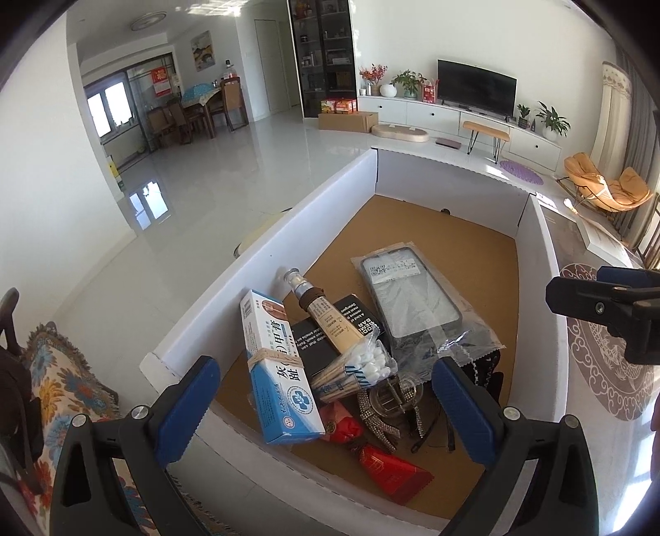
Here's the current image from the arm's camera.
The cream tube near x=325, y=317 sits twenty-five centimetres from the camera.
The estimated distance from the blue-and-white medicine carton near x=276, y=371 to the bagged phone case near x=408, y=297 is sixteen centimetres.
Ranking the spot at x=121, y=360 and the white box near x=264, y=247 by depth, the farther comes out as the spot at x=121, y=360.
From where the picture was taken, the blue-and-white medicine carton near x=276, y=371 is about nineteen centimetres away.
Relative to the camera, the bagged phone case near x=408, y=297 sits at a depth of twenty-seven centimetres.
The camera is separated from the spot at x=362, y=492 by seventeen centimetres.
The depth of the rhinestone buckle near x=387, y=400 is twenty centimetres.
